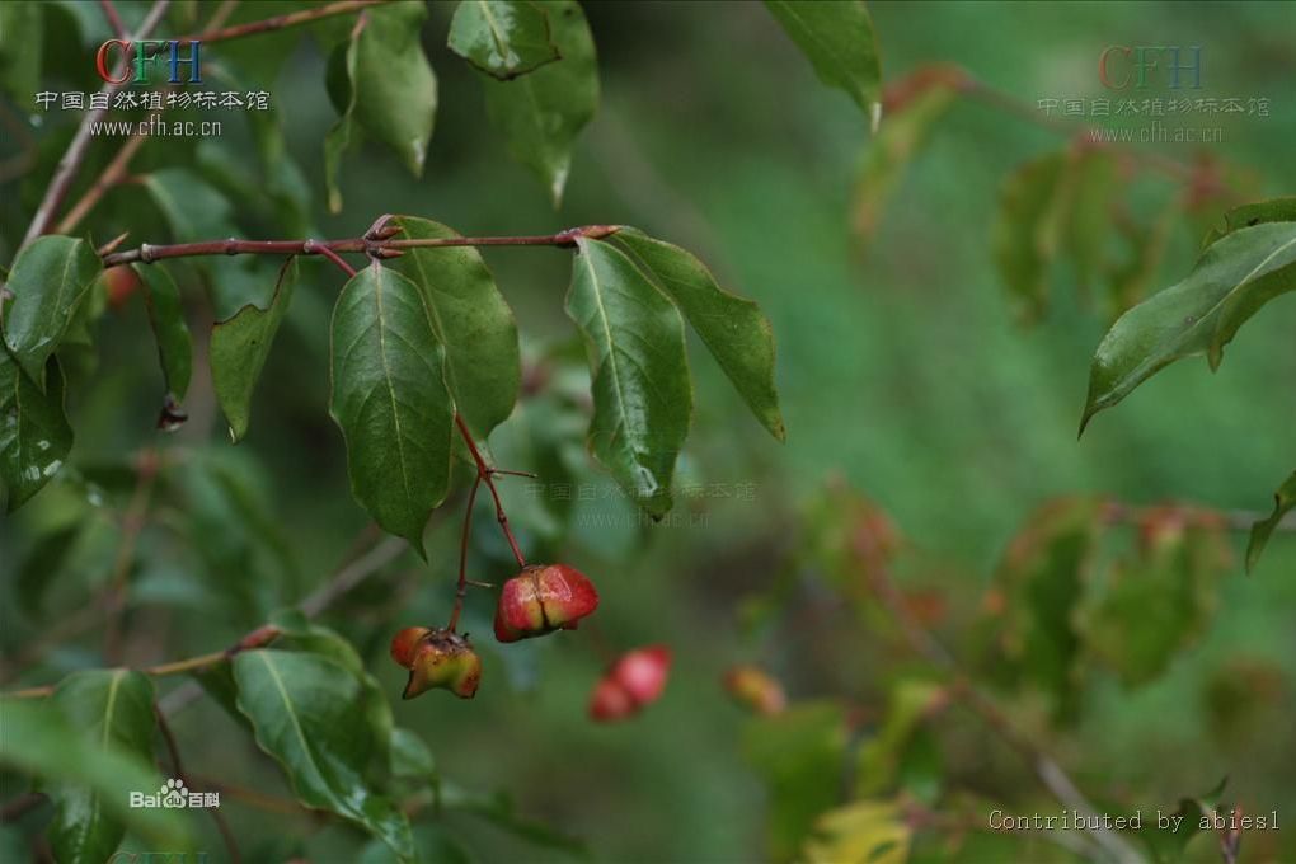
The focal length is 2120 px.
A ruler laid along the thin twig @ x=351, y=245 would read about 7.0 centimetres.
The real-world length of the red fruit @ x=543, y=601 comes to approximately 1.4 centimetres.
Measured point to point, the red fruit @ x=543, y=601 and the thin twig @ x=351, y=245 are 5.5 centimetres apart.
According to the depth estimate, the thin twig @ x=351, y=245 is 28.2 centimetres from the camera.
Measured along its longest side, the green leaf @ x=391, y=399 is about 4.0 centimetres.
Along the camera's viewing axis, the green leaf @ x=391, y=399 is 28.3 centimetres out.
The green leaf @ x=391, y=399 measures 1.6 centimetres across.
